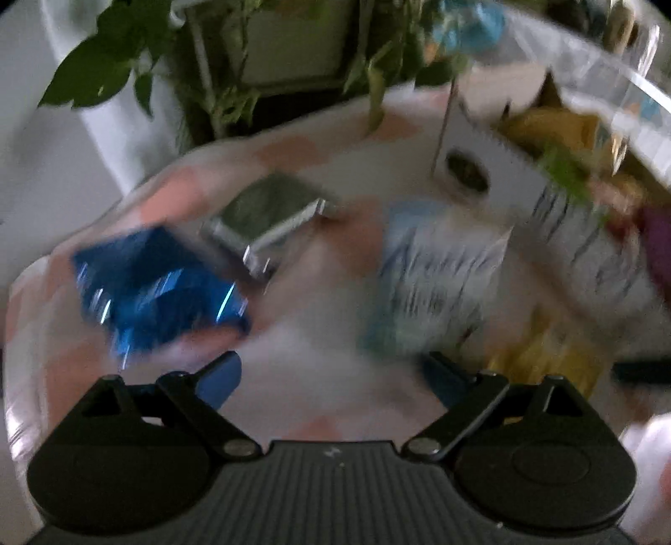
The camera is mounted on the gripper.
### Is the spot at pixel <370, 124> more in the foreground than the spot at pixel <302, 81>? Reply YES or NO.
YES

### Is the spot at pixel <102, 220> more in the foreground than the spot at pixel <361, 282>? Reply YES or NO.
NO

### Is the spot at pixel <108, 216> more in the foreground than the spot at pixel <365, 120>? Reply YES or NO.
YES

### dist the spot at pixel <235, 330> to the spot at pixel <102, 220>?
Roughly 176mm.

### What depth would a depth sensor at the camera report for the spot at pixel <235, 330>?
Looks like 166mm.

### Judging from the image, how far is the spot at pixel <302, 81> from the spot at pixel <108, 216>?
Best guess: 379mm.

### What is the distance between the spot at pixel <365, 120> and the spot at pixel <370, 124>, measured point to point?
That's roughly 32mm.

